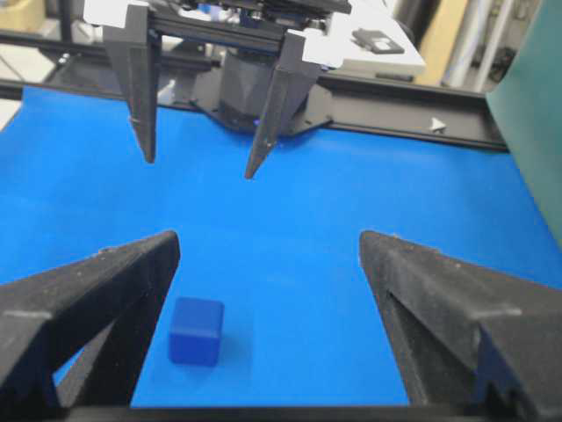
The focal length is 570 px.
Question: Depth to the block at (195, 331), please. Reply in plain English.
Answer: It's roughly 42.6cm from the lens.

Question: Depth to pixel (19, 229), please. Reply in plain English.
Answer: It's roughly 54.9cm from the lens.

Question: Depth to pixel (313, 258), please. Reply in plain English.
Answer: It's roughly 59.5cm from the lens.

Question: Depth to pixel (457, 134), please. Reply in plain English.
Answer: It's roughly 85.6cm from the lens.

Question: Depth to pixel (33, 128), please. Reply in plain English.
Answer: It's roughly 68.7cm from the lens.

